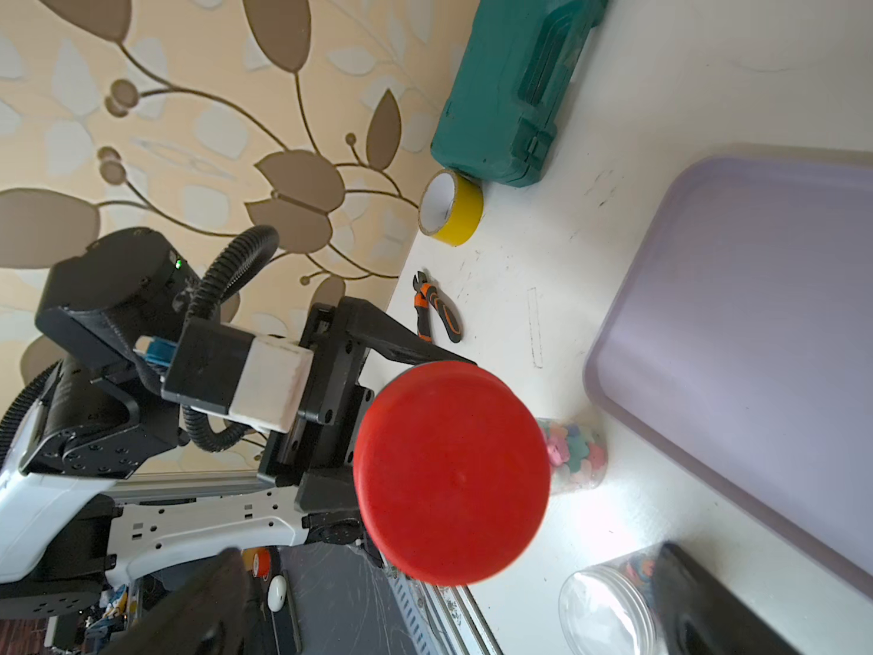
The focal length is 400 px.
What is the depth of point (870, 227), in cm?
25.0
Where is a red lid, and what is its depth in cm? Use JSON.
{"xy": [451, 453], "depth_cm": 12.0}
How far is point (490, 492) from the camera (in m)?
0.12
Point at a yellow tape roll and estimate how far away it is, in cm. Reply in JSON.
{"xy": [451, 207], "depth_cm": 52.3}
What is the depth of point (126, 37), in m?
0.46
